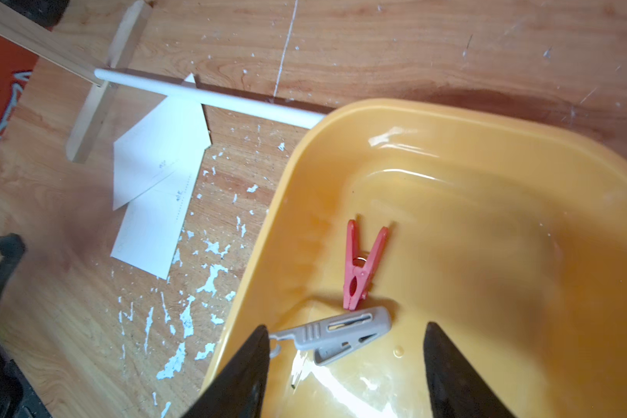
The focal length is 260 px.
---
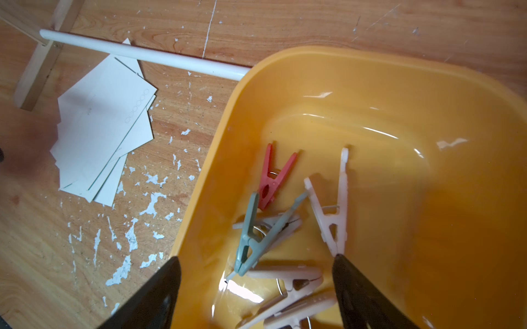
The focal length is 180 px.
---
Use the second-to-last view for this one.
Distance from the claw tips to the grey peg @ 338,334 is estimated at 6.3 cm.
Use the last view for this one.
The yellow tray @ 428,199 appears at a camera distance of 13.6 cm.
